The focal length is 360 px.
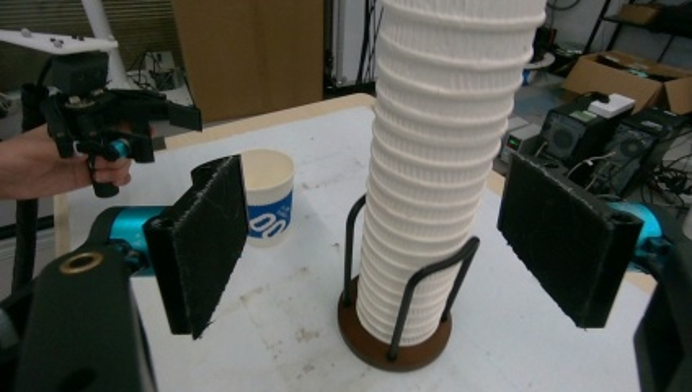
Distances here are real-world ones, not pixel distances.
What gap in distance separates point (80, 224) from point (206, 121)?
1707mm

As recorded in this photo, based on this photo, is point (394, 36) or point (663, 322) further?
point (394, 36)

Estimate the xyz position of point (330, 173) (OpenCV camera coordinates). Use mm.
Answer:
(-23, -31, 525)

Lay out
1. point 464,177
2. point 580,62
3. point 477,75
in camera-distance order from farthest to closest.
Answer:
1. point 580,62
2. point 464,177
3. point 477,75

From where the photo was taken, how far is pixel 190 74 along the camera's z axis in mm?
1829

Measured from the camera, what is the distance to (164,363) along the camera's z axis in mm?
298

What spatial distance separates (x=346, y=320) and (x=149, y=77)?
2224 mm

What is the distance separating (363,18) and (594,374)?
202.2 cm

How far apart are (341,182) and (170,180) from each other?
240 mm

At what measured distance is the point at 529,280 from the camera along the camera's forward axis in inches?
15.06

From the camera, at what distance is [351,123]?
65.2 centimetres

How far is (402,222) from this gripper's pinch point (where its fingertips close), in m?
0.114

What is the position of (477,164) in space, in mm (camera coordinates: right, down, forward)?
(71, -17, 193)

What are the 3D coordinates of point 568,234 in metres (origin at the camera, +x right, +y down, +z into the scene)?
(0.050, 0.009, 0.079)

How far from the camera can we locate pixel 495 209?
47.4 cm

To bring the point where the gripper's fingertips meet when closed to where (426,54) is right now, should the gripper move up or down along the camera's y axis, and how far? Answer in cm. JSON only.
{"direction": "up", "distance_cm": 7.0}

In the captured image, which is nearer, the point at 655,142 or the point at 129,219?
the point at 129,219

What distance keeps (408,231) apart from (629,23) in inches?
118.46

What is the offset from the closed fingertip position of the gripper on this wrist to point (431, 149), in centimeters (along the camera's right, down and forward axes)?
(3.6, -3.1, 7.4)

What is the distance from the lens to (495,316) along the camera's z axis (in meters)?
0.346

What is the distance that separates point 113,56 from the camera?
1.875m

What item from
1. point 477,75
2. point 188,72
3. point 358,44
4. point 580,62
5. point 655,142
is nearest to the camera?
point 477,75

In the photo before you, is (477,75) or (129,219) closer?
(129,219)

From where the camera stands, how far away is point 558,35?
2.897 m

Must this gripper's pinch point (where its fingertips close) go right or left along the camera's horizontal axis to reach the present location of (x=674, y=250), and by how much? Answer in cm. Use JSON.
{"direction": "right", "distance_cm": 5.4}

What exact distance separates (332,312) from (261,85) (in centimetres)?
187.2

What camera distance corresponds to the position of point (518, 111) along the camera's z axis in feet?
7.220
